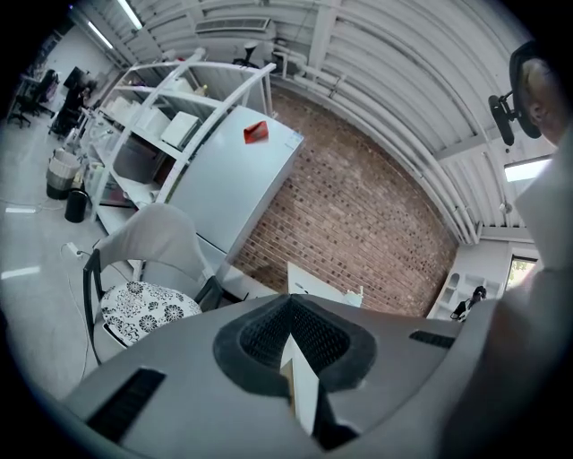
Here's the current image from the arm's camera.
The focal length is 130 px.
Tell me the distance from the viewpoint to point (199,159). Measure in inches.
28.0
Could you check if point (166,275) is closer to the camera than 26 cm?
No.
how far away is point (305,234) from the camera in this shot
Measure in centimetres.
140.6
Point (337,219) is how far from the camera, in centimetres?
142.5
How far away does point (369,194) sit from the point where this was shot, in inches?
56.8
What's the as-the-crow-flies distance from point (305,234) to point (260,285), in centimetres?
73.6
